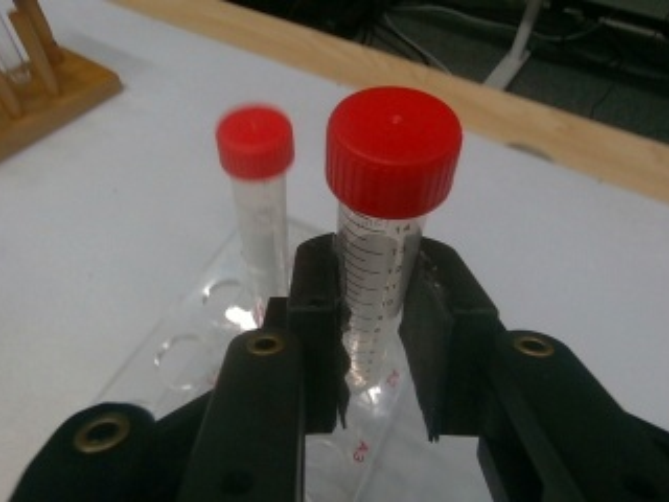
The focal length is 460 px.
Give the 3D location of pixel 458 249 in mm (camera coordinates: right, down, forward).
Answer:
(71, -1, 261)

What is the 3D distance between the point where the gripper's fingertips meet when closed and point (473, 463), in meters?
0.124

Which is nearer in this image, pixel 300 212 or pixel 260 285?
pixel 260 285

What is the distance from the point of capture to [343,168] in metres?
0.067

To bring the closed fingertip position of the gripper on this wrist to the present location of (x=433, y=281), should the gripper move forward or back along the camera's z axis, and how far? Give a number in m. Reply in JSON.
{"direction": "back", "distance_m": 0.029}

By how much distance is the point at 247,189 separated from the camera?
0.129 meters

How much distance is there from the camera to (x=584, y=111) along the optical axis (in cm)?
138.1

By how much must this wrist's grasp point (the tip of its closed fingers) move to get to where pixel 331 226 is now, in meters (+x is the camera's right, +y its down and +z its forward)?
(-0.009, -0.023, 0.156)

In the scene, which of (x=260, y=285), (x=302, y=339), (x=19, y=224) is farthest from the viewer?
(x=19, y=224)

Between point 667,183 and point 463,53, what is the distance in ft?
4.691

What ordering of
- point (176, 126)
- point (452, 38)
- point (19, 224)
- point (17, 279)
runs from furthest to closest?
point (452, 38) → point (176, 126) → point (19, 224) → point (17, 279)

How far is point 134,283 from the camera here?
0.238 m

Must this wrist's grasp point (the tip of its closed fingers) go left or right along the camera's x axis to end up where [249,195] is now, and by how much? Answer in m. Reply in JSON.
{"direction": "left", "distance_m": 0.032}

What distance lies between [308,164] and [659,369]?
224mm

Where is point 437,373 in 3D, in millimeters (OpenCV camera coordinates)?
(18, 21, 79)

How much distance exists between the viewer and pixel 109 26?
0.399m

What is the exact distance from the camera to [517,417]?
0.061 metres

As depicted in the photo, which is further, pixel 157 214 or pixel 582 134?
pixel 582 134

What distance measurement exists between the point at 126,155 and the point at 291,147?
21.9cm

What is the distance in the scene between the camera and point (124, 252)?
0.250 metres

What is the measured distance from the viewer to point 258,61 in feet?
1.225

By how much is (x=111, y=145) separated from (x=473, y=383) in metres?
0.301

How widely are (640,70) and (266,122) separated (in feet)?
6.099

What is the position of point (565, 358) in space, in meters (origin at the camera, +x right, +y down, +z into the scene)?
(0.035, 0.016, 0.068)

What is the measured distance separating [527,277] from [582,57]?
1.670 metres

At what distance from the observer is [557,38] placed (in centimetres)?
159.6

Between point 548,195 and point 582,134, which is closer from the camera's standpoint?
point 548,195
